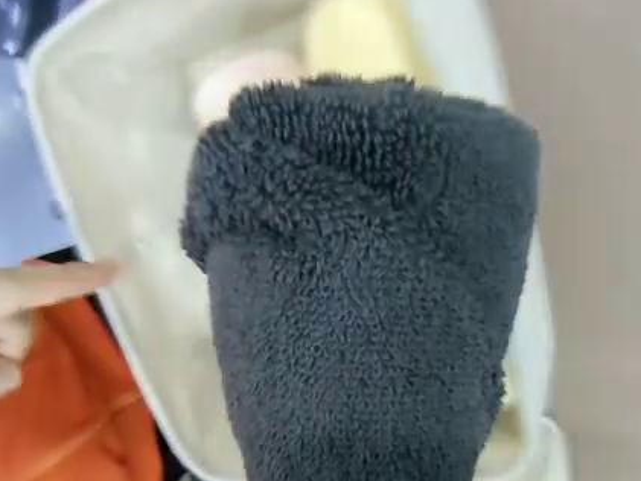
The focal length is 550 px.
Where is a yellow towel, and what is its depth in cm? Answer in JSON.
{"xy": [353, 29], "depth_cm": 23.7}
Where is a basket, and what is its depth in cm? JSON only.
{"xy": [163, 355], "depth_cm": 33.4}
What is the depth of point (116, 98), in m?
0.296
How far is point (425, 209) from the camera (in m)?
0.085
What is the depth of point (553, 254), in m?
0.320
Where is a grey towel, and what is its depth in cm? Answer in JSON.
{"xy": [364, 343], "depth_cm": 8.7}
